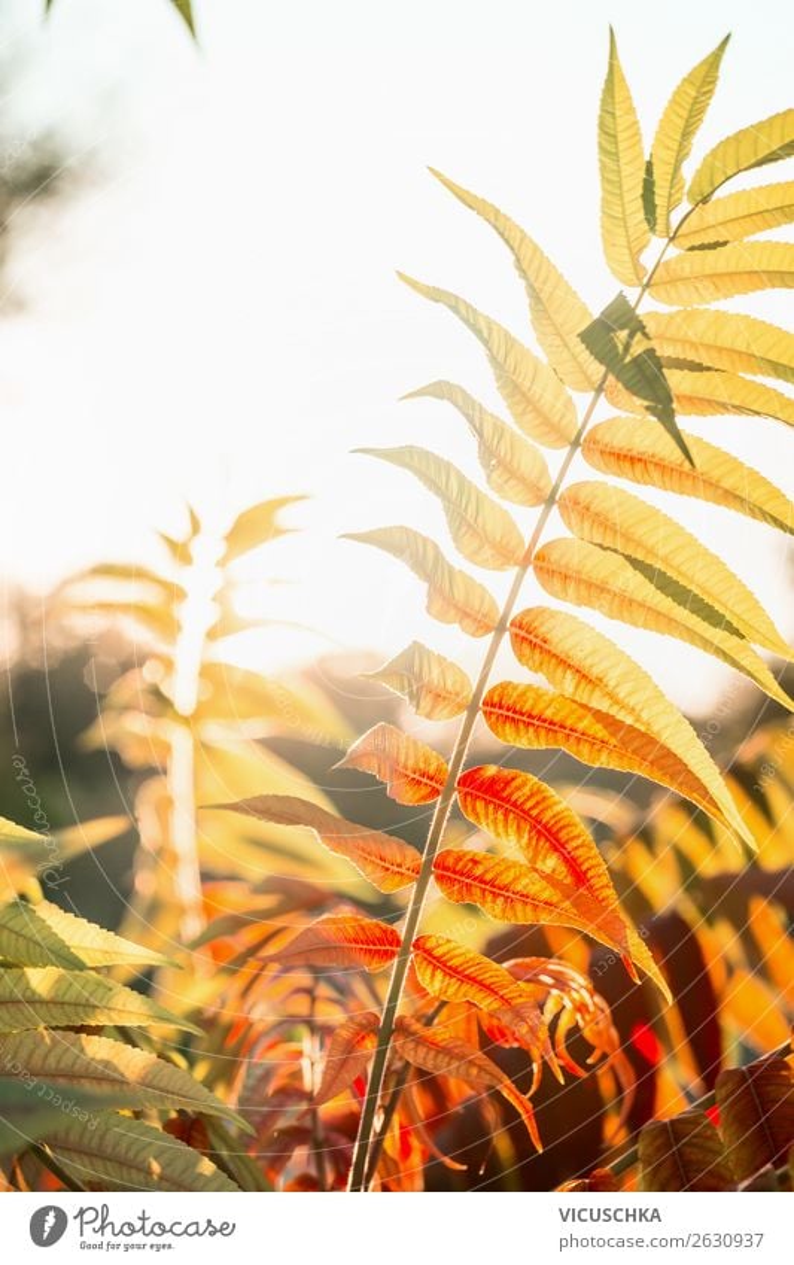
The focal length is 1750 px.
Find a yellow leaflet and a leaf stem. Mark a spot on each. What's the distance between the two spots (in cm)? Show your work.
Yellow leaflet: pixel (620, 178), depth: about 65.7 cm
Leaf stem: pixel (452, 780), depth: about 65.4 cm
Difference across the image: about 23.4 cm
Depth difference = 65.7 - 65.4 = 0.3 cm
Distance = sqrt(difference across the image^2 + depth difference^2) = sqrt(23.4^2 + 0.3^2) = 23.4 cm
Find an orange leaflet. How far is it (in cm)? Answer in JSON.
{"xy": [587, 738], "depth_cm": 63.3}
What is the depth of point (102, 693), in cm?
84.0
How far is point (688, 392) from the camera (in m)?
0.641
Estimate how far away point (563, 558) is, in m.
0.657
